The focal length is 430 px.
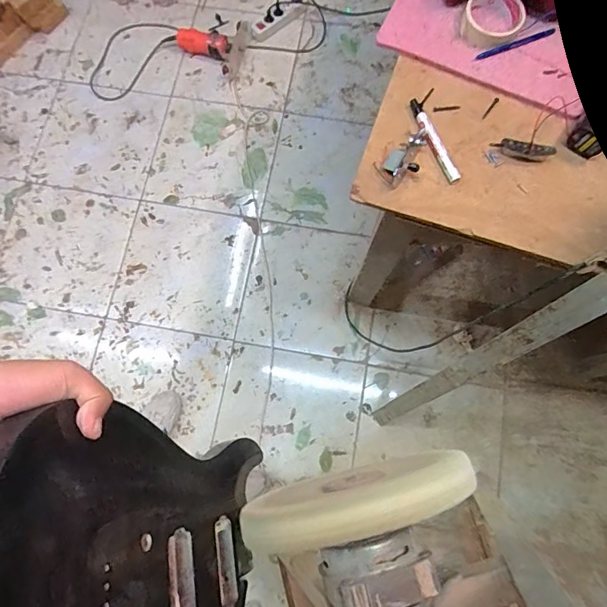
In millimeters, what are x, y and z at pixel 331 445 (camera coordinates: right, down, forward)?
(77, 396, 1206)

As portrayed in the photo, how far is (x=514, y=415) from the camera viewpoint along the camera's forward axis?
1.21 metres

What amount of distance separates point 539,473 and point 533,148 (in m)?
0.93

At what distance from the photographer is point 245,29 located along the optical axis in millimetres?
1469

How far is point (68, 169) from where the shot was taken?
1414 mm

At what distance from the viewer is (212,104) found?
57.96 inches

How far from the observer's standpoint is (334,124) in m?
1.43

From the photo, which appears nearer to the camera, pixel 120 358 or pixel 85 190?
pixel 120 358

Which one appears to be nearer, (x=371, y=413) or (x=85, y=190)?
(x=371, y=413)

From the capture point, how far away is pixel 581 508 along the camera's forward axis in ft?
3.73

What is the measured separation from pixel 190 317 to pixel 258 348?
0.743 ft

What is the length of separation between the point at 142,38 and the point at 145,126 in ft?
1.16

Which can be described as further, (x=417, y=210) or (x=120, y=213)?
(x=120, y=213)

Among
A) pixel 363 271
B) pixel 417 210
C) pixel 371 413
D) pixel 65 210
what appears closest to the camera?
pixel 417 210

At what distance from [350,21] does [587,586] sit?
1.85m

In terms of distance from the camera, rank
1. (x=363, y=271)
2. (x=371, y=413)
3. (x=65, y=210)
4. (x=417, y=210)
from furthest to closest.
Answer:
(x=65, y=210), (x=371, y=413), (x=363, y=271), (x=417, y=210)

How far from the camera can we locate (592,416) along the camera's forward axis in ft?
3.93

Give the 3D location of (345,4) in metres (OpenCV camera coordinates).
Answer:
(0.148, -1.064, 1.539)

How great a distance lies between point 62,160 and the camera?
1.42 meters

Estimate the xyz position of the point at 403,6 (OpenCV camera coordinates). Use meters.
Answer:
(0.156, -0.461, 0.672)

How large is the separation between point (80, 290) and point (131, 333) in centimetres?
21.2

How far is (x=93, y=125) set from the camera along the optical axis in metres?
1.44

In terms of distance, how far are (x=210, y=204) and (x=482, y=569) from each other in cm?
117.5
